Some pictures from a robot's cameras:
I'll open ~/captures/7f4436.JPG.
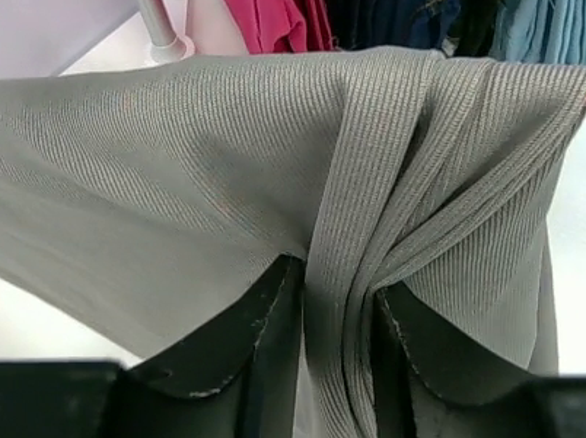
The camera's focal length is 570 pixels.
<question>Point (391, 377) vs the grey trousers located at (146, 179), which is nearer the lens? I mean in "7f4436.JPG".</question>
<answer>point (391, 377)</answer>
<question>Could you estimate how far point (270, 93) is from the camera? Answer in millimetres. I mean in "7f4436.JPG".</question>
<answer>110</answer>
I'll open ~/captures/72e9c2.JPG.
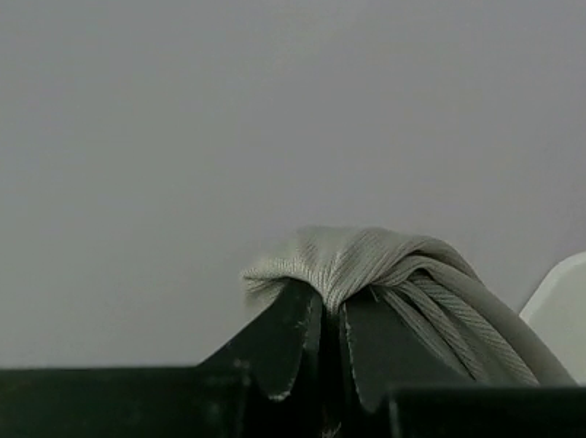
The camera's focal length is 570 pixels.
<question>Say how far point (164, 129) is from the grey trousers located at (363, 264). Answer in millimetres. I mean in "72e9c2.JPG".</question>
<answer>221</answer>
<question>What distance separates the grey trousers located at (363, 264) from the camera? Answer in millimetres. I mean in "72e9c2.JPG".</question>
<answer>119</answer>
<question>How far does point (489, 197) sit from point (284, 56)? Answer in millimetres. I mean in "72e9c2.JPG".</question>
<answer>203</answer>
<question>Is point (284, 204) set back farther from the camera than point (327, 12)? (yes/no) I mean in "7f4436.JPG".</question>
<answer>No.</answer>
